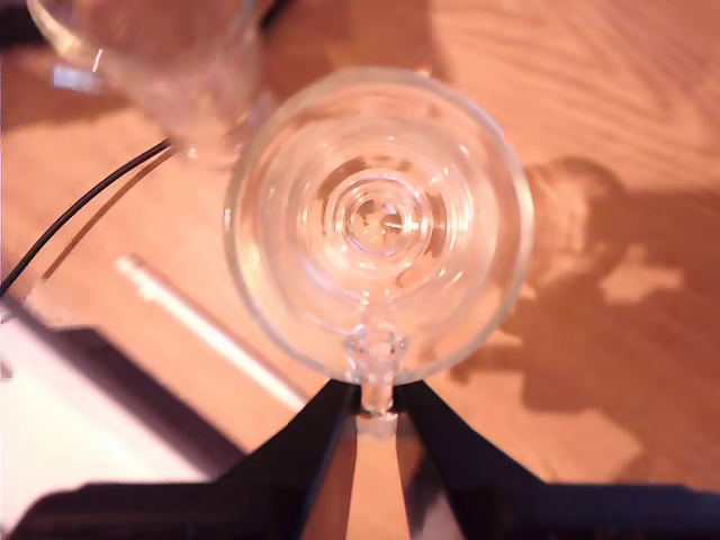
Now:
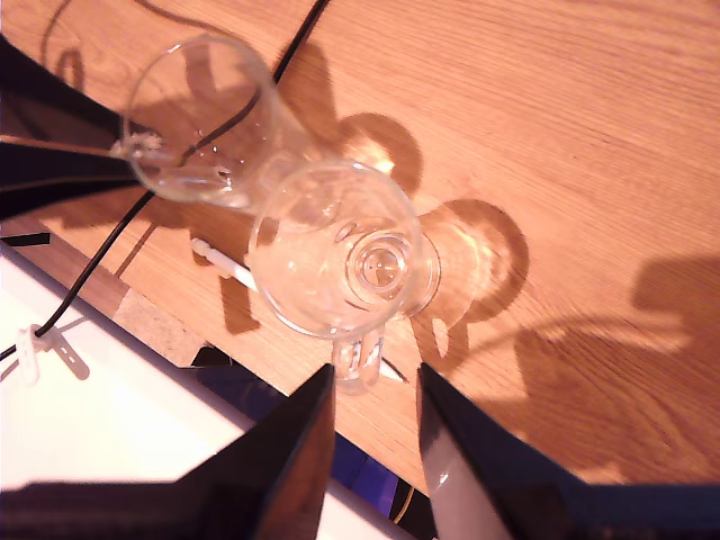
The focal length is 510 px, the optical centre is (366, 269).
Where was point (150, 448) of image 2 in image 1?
[71, 452]
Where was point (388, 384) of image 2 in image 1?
hidden
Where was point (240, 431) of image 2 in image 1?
[159, 446]
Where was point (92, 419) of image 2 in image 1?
[16, 419]
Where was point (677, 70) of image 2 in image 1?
[610, 156]
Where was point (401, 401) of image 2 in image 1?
hidden
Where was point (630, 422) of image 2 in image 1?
hidden
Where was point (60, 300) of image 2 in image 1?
out of view
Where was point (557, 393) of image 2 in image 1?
hidden
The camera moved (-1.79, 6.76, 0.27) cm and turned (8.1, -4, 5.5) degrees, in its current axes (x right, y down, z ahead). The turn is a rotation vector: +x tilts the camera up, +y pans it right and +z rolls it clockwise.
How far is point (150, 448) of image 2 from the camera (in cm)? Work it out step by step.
Match in image 1: (71, 452)
Lens distortion: small
With the camera's turn undone = (71, 452) rotated by (-8.1, 4, -5.5) degrees = (122, 557)
Shift in y = 557 − 448 = 109 px
Pixels from centre = 557 − 269 = 288 px
Depth = (focal length × move down − pixels from centre × move ahead) ÷ shift = (510 × 6.76 − 288 × 0.27) ÷ 109 = (3447.6 − 77.76) ÷ 109 = 3369.84 ÷ 109 = 30.9 cm
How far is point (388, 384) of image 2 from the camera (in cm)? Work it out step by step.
Match in image 1: hidden, so can't triangulate
Depth by eye ≈ 28.2 cm
